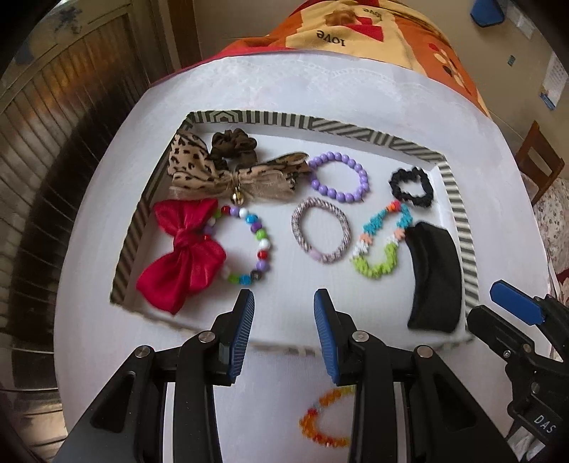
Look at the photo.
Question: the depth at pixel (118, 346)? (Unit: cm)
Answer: 14.6cm, roughly.

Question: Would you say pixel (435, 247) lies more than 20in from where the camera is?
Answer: no

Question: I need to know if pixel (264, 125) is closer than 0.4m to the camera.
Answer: yes

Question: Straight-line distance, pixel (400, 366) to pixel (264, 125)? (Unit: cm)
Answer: Roughly 25.7cm in a straight line.

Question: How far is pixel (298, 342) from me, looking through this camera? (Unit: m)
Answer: Maybe 0.164m.

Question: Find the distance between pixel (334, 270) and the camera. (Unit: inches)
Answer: Roughly 7.4in.

